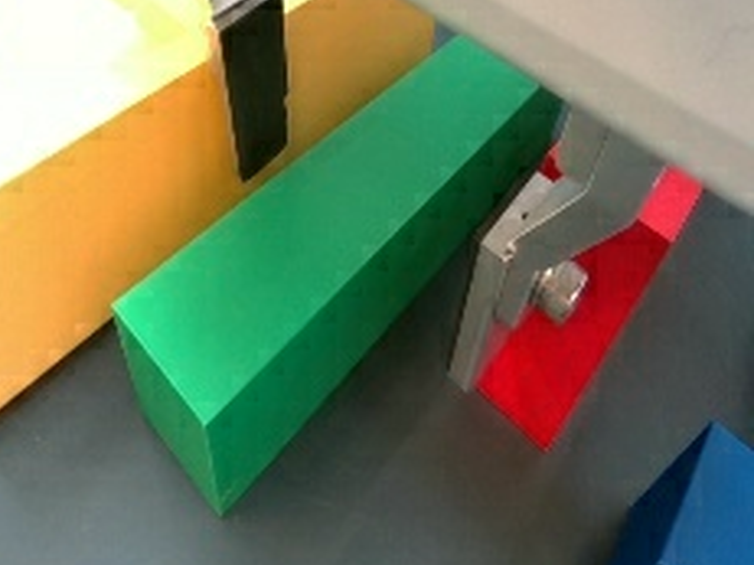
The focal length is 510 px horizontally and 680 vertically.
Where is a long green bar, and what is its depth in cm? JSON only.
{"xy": [230, 344], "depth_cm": 12.2}
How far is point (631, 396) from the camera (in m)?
0.17
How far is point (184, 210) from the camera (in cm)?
16.9
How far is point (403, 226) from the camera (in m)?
0.15
